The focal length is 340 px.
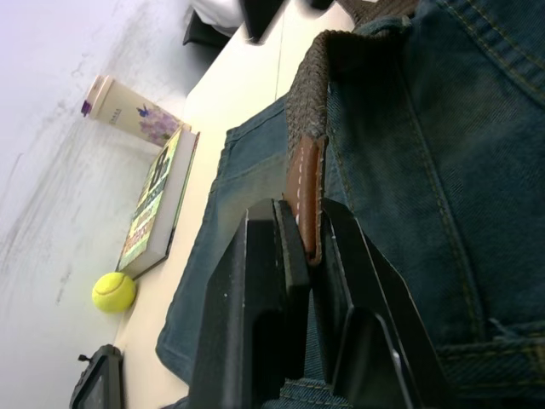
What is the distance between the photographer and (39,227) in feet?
1.754

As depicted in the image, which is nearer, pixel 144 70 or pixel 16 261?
pixel 16 261

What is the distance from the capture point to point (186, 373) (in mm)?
275

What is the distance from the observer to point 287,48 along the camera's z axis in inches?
16.39

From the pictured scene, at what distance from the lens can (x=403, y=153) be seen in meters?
0.162

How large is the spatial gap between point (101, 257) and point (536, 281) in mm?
594

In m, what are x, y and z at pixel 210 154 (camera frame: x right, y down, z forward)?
(-0.086, -0.074, 0.490)

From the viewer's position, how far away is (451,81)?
155 mm

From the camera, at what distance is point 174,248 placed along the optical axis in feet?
1.504

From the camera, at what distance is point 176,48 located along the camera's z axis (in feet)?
2.752

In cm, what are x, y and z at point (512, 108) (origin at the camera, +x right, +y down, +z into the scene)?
(9.6, -3.8, 13.0)

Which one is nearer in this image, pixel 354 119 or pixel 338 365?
pixel 338 365

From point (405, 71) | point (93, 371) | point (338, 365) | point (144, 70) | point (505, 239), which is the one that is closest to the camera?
point (338, 365)

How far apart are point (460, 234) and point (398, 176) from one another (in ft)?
0.142

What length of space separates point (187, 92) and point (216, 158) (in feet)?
1.413

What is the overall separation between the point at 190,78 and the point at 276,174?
0.645 metres

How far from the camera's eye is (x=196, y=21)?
83.5 cm
